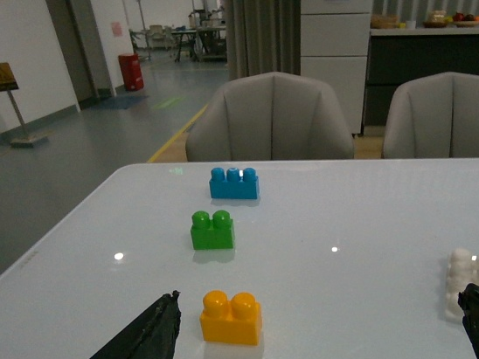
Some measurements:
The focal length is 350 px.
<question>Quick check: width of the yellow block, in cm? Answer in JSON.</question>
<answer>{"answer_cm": 6.7}</answer>
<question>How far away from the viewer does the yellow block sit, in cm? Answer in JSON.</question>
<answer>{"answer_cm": 37.7}</answer>
